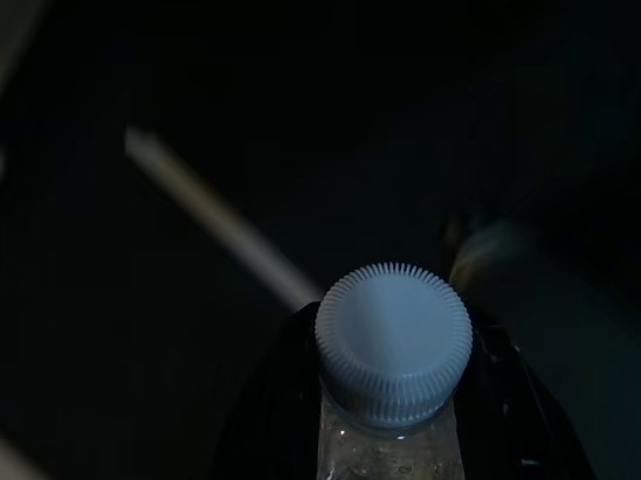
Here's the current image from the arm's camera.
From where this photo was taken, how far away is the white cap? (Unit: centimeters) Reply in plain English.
Approximately 7.9 centimeters.
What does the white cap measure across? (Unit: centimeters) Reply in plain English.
Somewhere near 2.6 centimeters.
